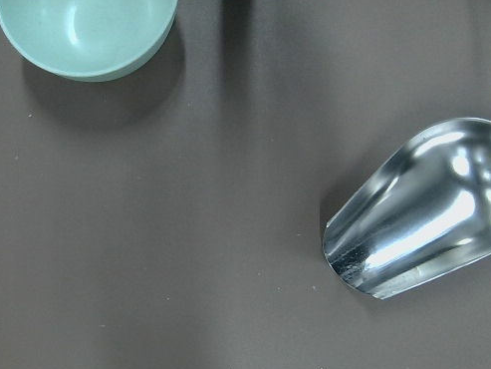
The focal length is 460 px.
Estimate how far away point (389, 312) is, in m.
0.355
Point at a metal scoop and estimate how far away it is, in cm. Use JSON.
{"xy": [439, 207], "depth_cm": 33.2}
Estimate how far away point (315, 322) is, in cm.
35.8
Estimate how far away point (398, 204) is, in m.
0.335
